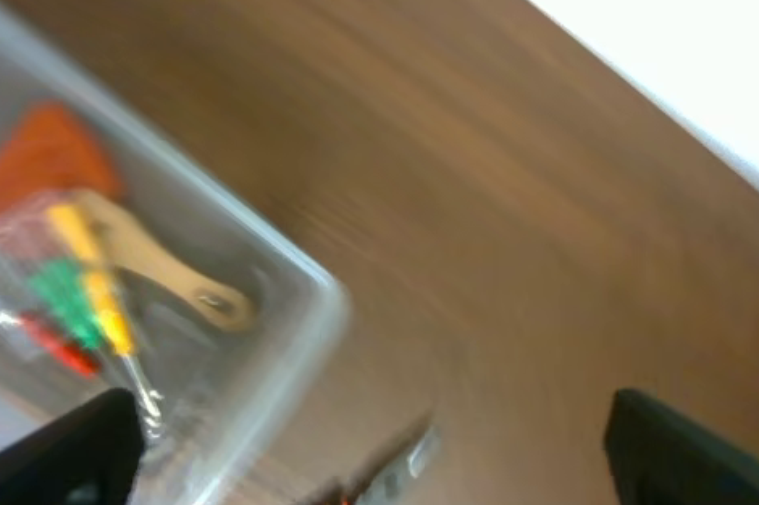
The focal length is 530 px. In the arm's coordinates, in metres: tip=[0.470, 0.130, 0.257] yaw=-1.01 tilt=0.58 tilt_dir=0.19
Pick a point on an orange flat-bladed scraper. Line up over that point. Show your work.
Orange flat-bladed scraper: pixel (52, 158)
Spot straight below the gripper: (279, 314)
Gap right in the image ≈ -0.146 m
Gap up in the image ≈ 0.099 m
Image right, in the arm's axes = (cos(yaw), sin(yaw)) = (cos(-1.01), sin(-1.01)) = (0.532, -0.847)
Image up, in the arm's axes = (-sin(yaw), cos(yaw)) = (0.847, 0.532)
Move = gap right * image right + gap up * image up = -0.146 * (0.532, -0.847) + 0.099 * (0.847, 0.532) = (0.006, 0.176) m
Goal = tip + move = (0.470, 0.130) + (0.006, 0.176) = (0.476, 0.306) m
Length of the move = sqrt(0.006^2 + 0.176^2) = 0.176 m
Lined up already (within 0.02 m)? 0.176 >= 0.02, so no
